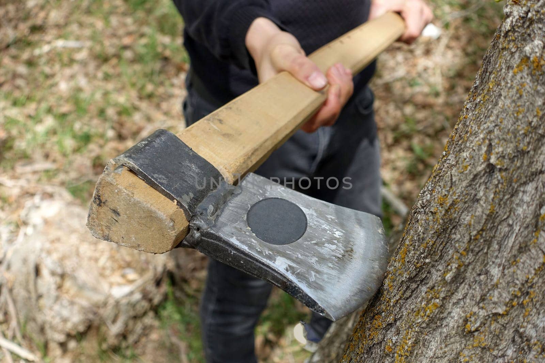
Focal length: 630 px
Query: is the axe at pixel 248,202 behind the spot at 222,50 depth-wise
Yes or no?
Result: No
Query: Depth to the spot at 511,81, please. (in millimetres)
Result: ~327 millimetres
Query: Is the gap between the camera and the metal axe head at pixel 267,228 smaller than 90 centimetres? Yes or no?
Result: Yes
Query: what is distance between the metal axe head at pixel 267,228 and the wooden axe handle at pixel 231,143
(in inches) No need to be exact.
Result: ~3 inches
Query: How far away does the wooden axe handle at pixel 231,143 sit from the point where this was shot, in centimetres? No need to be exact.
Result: ~46 centimetres
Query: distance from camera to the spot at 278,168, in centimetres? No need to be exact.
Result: ~64 centimetres
